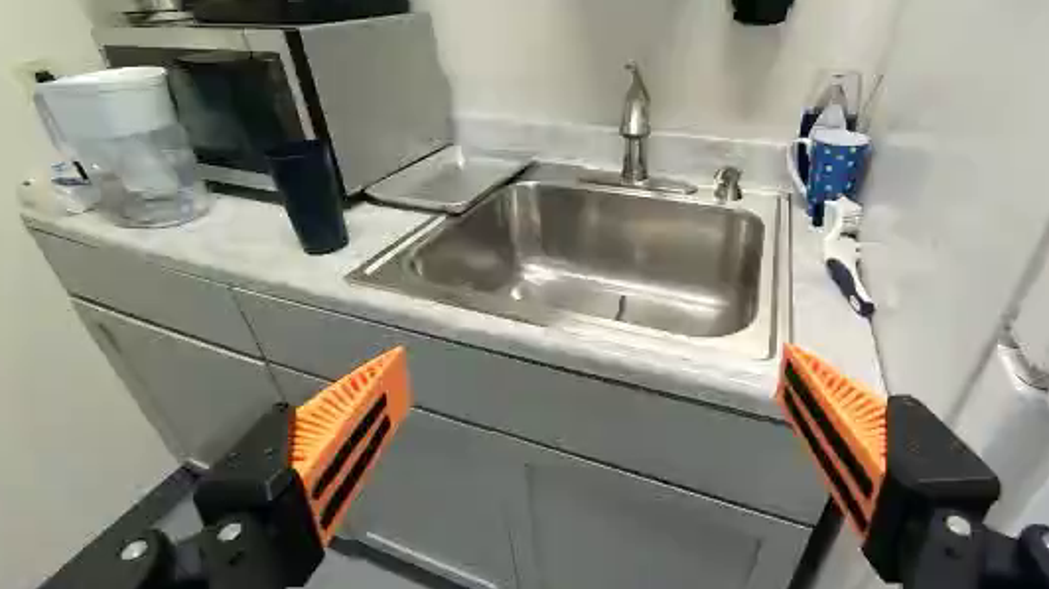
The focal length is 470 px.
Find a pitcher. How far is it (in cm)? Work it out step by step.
Pixel: (125, 150)
Edges: (95, 71), (147, 226)
Size in pixels = sqrt((147 - 95)^2 + (226 - 71)^2) = 163 px
Actual size ≈ 26.0 cm
Depth = focal length * actual size / size in pixels = 470 * 26.0 / 163 = 75.0 cm
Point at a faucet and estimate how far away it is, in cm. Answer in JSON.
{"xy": [633, 125], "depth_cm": 91.9}
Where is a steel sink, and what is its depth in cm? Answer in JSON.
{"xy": [769, 278], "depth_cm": 67.9}
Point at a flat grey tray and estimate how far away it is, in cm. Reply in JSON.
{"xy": [452, 178], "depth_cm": 102.3}
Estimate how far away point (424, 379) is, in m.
0.688
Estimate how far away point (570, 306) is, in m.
0.976
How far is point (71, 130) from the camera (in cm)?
72.6
